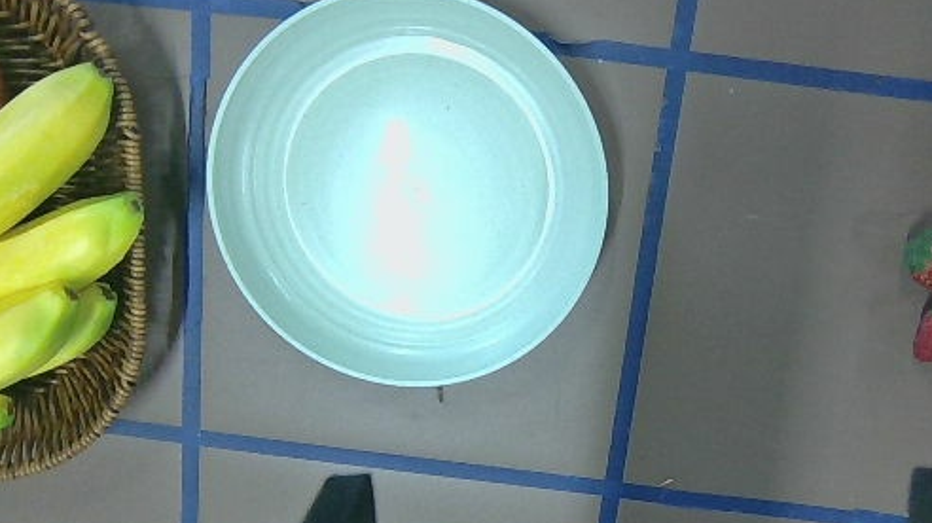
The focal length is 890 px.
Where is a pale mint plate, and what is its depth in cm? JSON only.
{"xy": [406, 165], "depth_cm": 44.7}
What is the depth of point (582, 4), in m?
0.431
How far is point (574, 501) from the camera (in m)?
0.499
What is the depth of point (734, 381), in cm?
47.9
